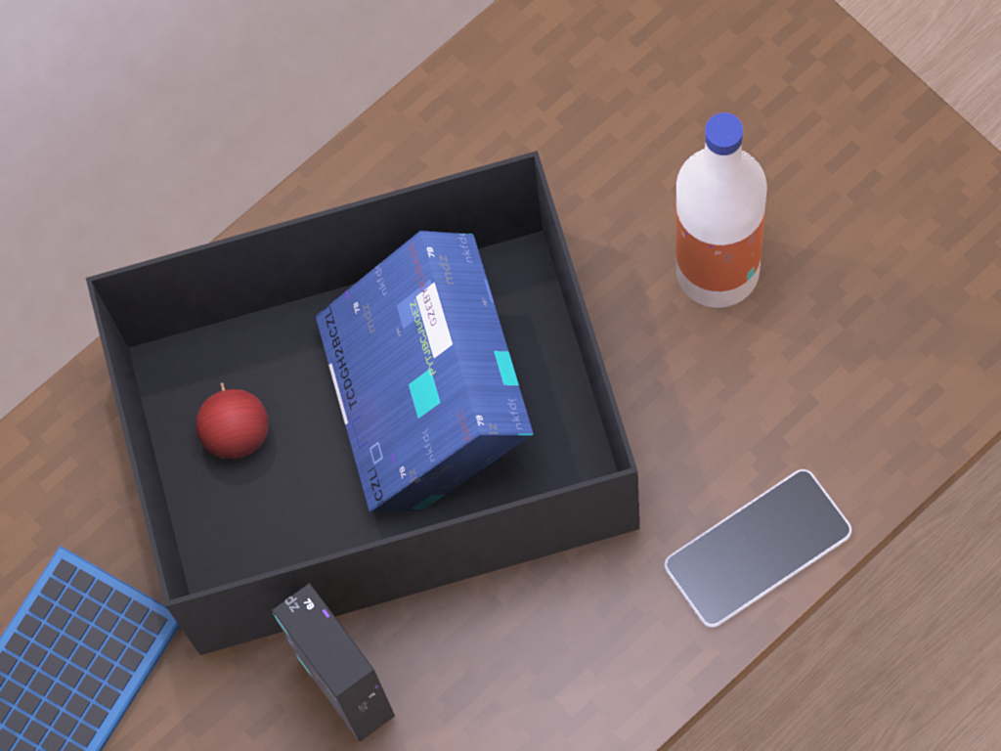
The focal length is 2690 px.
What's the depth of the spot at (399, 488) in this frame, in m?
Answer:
Around 2.31m.
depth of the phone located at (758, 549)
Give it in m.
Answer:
I'd say 2.34m.
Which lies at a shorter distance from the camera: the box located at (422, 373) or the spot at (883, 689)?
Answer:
That would be the box located at (422, 373).
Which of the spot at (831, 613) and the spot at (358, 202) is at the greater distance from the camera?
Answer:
My answer is the spot at (831, 613).
